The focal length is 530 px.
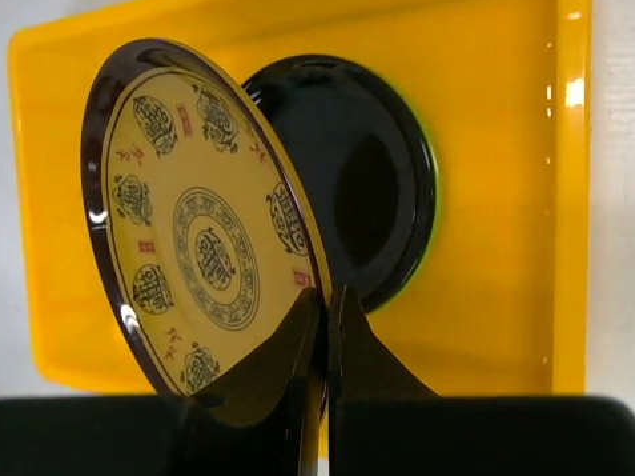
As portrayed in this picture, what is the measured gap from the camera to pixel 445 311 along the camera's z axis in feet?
0.927

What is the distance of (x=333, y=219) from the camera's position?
0.295 meters

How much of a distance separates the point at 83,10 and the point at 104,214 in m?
0.268

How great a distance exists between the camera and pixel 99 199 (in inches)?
9.03

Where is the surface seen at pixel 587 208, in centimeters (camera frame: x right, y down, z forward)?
(10.0, -1.1, 18.8)

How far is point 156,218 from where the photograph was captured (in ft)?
0.695

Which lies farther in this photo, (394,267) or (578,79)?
(394,267)

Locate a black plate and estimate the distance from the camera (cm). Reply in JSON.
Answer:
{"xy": [361, 194], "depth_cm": 28.2}

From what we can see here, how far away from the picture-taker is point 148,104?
189mm

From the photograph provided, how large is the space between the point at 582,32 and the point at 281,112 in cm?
16.8

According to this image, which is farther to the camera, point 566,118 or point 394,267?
point 394,267

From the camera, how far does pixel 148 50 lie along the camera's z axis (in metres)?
0.173

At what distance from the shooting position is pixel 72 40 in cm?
34.2

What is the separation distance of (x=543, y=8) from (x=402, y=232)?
12.4 centimetres

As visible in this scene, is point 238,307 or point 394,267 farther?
point 394,267

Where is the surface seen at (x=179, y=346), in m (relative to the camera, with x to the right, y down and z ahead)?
(-0.056, 0.044, 0.219)

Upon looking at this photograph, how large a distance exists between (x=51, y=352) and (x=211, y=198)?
0.920 ft

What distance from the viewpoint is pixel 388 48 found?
0.282 m
